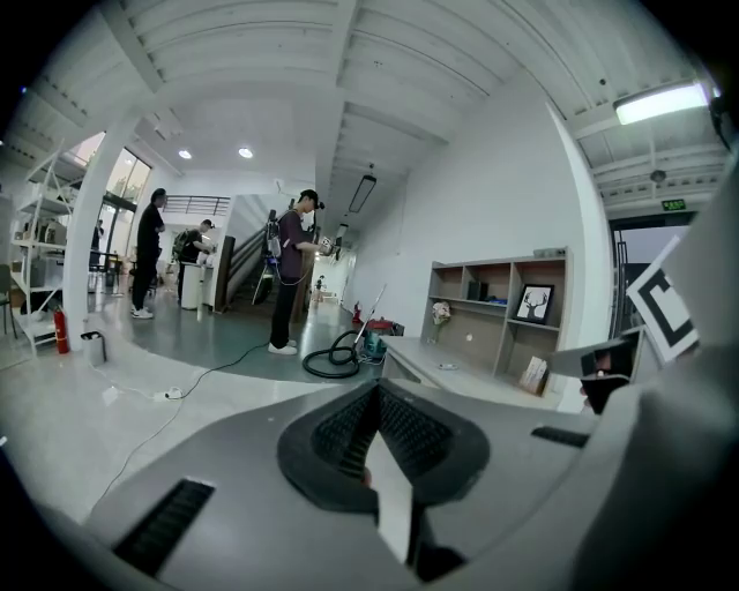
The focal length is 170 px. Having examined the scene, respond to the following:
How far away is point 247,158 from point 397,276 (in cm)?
342.0

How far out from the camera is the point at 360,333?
1.851 metres

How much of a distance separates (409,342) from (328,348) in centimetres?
116.2

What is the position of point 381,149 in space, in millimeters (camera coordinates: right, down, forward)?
(115, -1898, 1884)

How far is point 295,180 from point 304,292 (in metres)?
2.329

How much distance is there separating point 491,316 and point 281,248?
172.9 cm

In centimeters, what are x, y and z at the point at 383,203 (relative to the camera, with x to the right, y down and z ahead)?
(21.4, -175.4, 312.1)

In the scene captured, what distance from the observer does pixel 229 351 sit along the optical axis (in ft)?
4.355

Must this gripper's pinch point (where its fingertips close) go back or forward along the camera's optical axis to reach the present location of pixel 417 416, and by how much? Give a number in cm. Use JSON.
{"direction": "back", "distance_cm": 4.3}

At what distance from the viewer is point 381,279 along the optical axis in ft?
8.848

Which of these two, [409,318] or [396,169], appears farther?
[396,169]

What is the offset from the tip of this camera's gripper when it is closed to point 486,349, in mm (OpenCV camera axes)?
(653, 263, 775)

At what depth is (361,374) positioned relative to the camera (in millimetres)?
1466

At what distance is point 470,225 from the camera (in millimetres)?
1138

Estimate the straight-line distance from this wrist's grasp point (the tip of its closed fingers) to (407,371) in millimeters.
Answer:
900

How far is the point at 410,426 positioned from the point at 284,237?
5.698 ft

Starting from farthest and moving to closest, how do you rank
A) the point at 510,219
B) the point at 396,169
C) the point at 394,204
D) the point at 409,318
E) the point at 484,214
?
1. the point at 394,204
2. the point at 396,169
3. the point at 409,318
4. the point at 484,214
5. the point at 510,219

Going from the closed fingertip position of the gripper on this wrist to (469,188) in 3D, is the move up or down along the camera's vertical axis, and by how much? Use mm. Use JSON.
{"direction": "up", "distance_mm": 897}

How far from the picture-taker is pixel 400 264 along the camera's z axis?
218.4 centimetres

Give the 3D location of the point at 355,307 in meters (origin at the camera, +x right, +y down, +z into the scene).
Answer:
(-0.369, 0.269, 3.616)

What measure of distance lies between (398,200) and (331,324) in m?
2.383

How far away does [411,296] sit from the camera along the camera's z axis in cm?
182.6

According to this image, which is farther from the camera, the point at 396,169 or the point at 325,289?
the point at 325,289

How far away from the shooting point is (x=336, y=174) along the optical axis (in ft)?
8.290

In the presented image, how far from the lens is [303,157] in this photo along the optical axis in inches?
93.07

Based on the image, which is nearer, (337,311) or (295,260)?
(295,260)

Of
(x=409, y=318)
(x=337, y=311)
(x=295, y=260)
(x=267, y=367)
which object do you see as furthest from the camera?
(x=337, y=311)
